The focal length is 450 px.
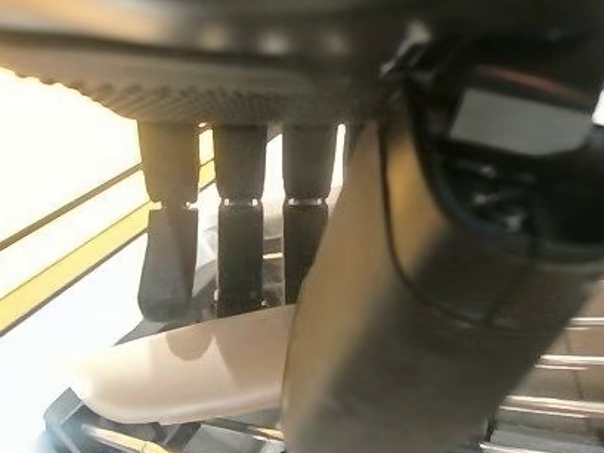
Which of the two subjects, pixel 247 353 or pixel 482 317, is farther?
pixel 247 353

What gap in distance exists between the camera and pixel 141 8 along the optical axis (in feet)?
0.201

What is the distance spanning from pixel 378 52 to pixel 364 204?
20 millimetres

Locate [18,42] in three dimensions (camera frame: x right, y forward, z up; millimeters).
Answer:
(-45, 71, 29)

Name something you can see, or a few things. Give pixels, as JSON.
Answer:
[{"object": "plate", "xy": [177, 374]}]

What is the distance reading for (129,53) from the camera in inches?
2.81

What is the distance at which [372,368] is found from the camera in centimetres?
7.0

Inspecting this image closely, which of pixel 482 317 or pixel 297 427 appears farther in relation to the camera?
pixel 297 427

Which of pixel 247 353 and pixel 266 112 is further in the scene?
pixel 247 353

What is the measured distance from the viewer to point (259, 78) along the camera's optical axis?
0.069m

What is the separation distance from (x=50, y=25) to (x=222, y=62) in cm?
2.7

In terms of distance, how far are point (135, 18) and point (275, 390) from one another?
82mm

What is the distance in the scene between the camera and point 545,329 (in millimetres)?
59

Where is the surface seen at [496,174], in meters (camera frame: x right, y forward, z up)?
(0.024, 0.057, 0.006)

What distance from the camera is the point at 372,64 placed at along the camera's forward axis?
6.5 cm

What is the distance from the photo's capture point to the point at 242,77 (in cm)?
6.9

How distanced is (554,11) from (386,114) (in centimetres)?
2.2

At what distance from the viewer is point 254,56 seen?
6.5 centimetres
